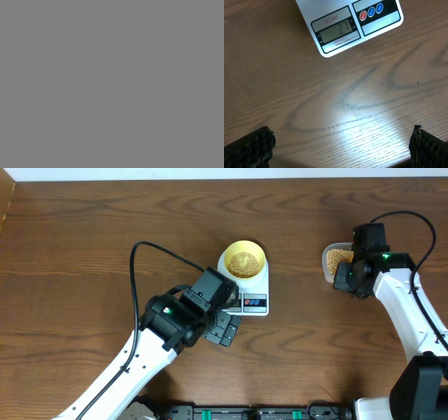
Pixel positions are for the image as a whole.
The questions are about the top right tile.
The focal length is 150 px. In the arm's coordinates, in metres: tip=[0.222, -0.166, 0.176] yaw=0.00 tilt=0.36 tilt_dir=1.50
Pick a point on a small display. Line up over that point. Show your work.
Small display: pixel (335, 33)
Spot straight below the gripper: (340, 93)
Error right in the image ≈ -0.008 m
Error up in the image ≈ 0.101 m
Image right, in the arm's axes = (cos(yaw), sin(yaw)) = (cos(0.00), sin(0.00)) = (1.000, 0.000)
Image up, in the arm's axes = (-sin(yaw), cos(yaw)) = (0.000, 1.000)
Move = error right * image right + error up * image up = -0.008 * (1.000, 0.000) + 0.101 * (0.000, 1.000) = (-0.008, 0.101) m
Target = tip + move = (0.222, -0.166) + (-0.008, 0.101) = (0.214, -0.065) m
Length of the move = sqrt((-0.008)^2 + 0.101^2) = 0.101 m
Lined up to begin with (within 0.02 m)? 0.101 >= 0.02, so no
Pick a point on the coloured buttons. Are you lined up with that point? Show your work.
Coloured buttons: pixel (371, 11)
Spot straight below the gripper: (340, 93)
Error right in the image ≈ 0.050 m
Error up in the image ≈ 0.136 m
Image right, in the arm's axes = (cos(yaw), sin(yaw)) = (cos(0.00), sin(0.00)) = (1.000, 0.000)
Image up, in the arm's axes = (-sin(yaw), cos(yaw)) = (0.000, 1.000)
Move = error right * image right + error up * image up = 0.050 * (1.000, 0.000) + 0.136 * (0.000, 1.000) = (0.050, 0.136) m
Target = tip + move = (0.222, -0.166) + (0.050, 0.136) = (0.272, -0.030) m
Length of the move = sqrt(0.050^2 + 0.136^2) = 0.145 m
Lined up (within 0.02 m)? 0.145 >= 0.02, so no
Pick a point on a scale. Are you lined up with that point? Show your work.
Scale: pixel (347, 23)
Spot straight below the gripper: (340, 93)
Error right in the image ≈ 0.011 m
Error up in the image ≈ 0.117 m
Image right, in the arm's axes = (cos(yaw), sin(yaw)) = (cos(0.00), sin(0.00)) = (1.000, 0.000)
Image up, in the arm's axes = (-sin(yaw), cos(yaw)) = (0.000, 1.000)
Move = error right * image right + error up * image up = 0.011 * (1.000, 0.000) + 0.117 * (0.000, 1.000) = (0.011, 0.117) m
Target = tip + move = (0.222, -0.166) + (0.011, 0.117) = (0.233, -0.049) m
Length of the move = sqrt(0.011^2 + 0.117^2) = 0.118 m
Lined up (within 0.02 m)? 0.118 >= 0.02, so no
